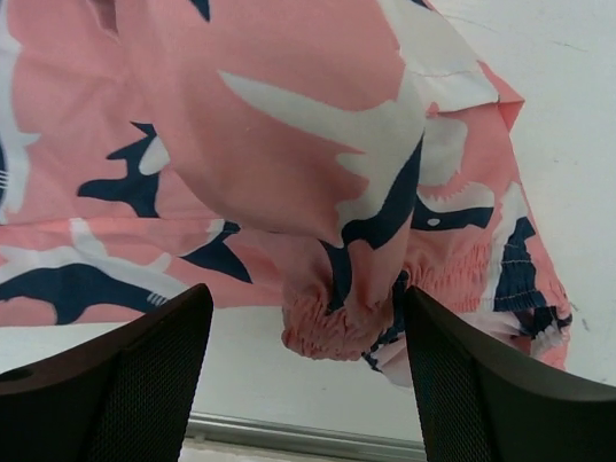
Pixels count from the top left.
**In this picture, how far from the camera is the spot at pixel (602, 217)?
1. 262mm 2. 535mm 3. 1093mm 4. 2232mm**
1

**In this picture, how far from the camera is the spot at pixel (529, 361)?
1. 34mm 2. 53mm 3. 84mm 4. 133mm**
3

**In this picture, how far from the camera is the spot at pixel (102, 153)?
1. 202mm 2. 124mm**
1

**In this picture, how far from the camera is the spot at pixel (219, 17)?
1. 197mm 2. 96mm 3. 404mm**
2

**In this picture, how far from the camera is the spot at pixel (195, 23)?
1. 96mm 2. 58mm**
1

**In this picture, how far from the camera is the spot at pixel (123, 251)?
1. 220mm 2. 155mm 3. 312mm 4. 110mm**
1

